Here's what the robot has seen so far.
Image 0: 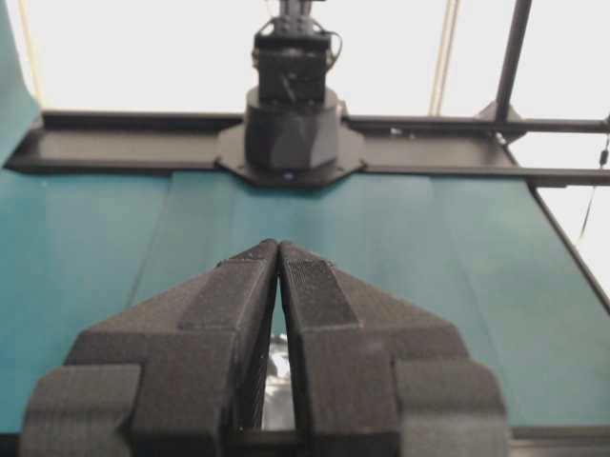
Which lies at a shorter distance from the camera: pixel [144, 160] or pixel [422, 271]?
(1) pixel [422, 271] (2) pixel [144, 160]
1
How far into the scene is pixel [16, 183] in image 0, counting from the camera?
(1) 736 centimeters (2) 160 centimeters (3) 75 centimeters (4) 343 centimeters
3
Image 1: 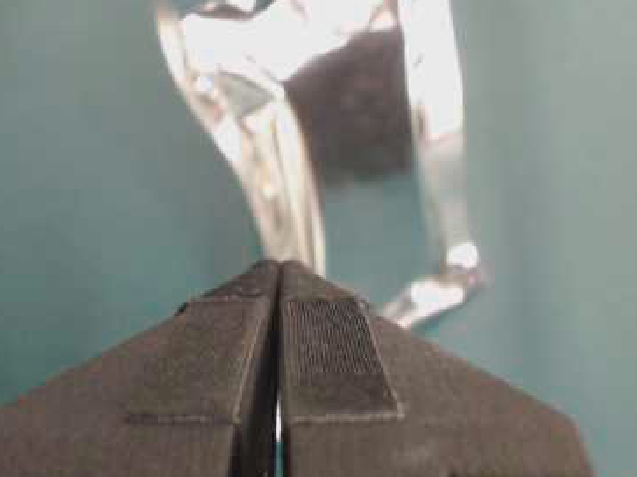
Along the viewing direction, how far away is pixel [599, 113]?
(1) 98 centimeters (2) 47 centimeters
2
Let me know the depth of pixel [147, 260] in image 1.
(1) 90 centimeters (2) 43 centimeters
2
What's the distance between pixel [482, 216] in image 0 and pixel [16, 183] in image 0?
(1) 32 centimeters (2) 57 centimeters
2
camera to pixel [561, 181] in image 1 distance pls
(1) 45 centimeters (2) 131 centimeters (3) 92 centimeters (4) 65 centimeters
1
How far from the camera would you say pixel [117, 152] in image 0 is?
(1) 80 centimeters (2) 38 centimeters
1
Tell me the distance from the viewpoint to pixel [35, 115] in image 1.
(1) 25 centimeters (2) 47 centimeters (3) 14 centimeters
2
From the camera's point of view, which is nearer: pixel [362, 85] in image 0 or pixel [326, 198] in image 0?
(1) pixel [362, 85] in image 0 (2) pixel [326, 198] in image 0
2
